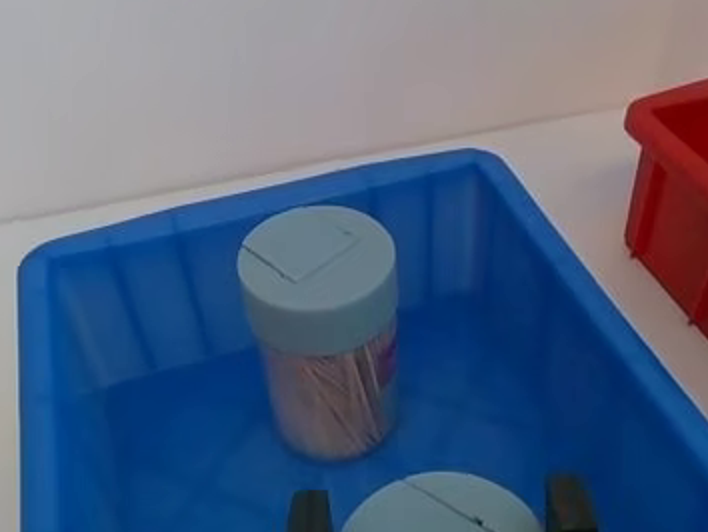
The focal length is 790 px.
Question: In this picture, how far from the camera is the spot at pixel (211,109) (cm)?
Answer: 38.7 centimeters, roughly.

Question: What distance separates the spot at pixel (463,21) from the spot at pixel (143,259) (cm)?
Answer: Around 21.1 centimeters, point to point.

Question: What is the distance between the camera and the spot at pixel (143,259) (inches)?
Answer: I'd say 10.9 inches.

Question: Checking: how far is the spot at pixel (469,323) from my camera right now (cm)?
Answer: Roughly 32.5 centimeters.

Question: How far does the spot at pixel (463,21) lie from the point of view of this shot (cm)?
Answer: About 39.4 centimeters.

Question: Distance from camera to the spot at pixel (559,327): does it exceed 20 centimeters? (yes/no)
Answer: Yes.

